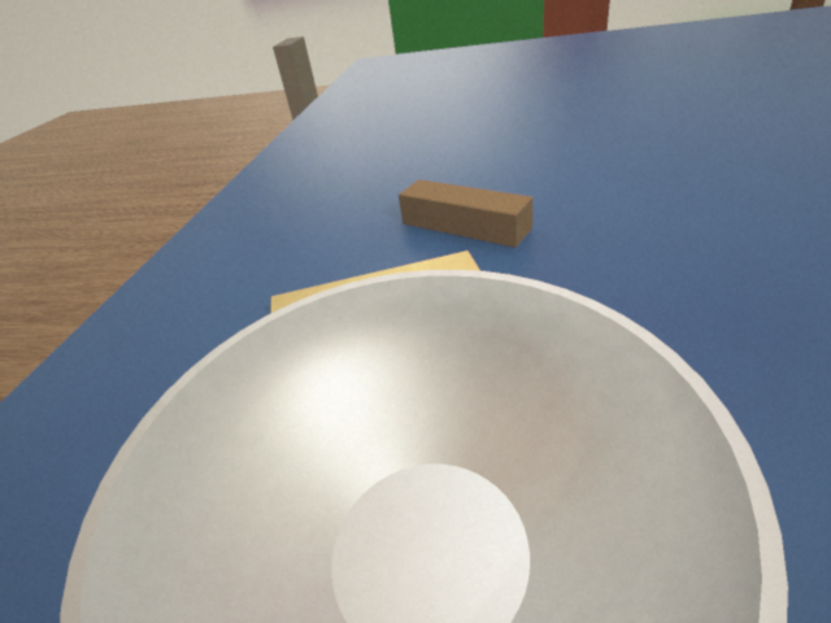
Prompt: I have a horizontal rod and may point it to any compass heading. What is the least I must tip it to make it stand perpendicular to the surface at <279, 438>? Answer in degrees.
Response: About 47°

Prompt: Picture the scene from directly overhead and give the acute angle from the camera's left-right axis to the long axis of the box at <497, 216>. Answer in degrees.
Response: About 34°

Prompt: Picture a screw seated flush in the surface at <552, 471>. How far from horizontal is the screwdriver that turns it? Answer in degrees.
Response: About 53°

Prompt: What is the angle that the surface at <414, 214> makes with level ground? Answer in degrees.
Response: About 90°

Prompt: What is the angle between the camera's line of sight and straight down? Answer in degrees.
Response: About 52°

